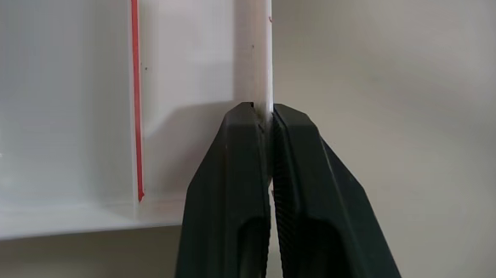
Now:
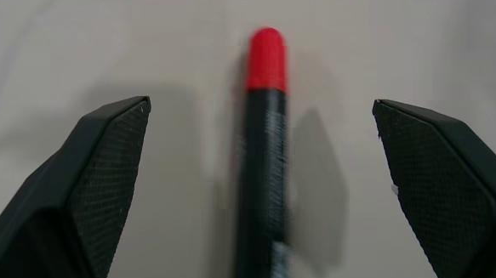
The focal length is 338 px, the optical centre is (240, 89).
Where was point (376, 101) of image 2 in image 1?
on the gripper
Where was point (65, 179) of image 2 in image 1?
on the gripper
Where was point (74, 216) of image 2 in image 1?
on the gripper
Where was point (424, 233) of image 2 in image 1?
on the gripper
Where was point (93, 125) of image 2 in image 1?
on the gripper
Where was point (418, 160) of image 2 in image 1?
on the gripper
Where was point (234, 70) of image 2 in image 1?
out of view
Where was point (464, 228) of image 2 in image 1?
on the gripper
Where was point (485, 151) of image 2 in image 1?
on the gripper
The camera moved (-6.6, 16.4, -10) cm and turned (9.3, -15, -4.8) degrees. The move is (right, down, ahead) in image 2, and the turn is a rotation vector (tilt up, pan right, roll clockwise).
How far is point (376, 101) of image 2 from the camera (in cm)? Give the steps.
Same point in image 1: it moves with the camera, so can't triangulate
Estimated depth: about 10.2 cm
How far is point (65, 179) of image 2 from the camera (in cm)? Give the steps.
Same point in image 1: it moves with the camera, so can't triangulate
Estimated depth: about 5.9 cm
